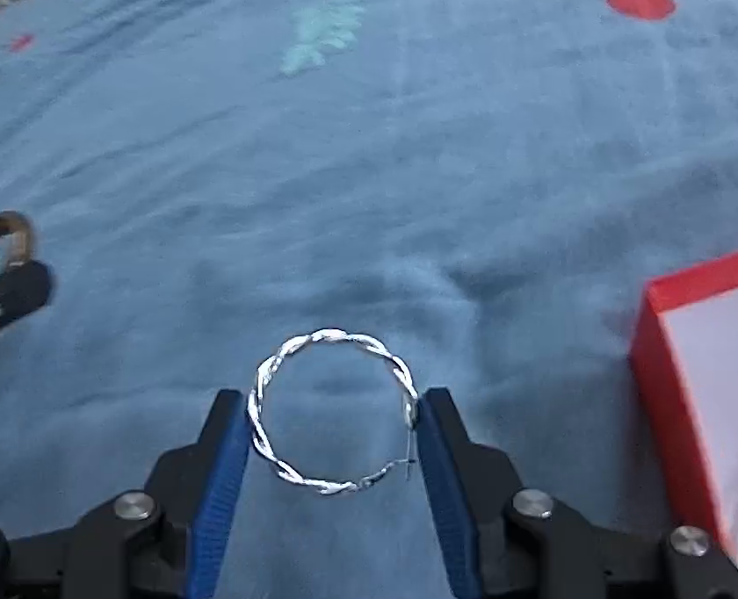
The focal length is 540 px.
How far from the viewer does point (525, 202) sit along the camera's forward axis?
19.2cm

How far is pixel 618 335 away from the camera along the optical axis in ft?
0.498

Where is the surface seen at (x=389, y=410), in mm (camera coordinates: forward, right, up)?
(158, 6, -33)

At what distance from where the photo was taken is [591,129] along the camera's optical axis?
0.204 meters

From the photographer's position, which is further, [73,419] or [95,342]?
[95,342]

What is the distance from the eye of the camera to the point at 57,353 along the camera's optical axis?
0.678 ft

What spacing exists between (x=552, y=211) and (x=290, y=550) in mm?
142

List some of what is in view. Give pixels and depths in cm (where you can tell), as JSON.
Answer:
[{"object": "twisted silver hoop earring", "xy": [289, 365]}, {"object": "red box", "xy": [676, 374], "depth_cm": 11.0}]

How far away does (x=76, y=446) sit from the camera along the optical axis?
0.575ft

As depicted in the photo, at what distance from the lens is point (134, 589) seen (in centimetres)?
6.3

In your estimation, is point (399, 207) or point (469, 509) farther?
point (399, 207)

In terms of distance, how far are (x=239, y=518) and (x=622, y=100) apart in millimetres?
223

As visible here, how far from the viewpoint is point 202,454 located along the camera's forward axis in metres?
0.093

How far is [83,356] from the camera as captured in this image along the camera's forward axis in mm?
202

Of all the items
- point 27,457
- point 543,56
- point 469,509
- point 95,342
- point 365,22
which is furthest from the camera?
point 365,22

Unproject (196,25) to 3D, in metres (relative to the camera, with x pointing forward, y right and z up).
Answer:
(0.379, -0.138, 0.221)

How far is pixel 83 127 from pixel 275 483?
303mm

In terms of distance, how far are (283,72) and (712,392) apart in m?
0.271
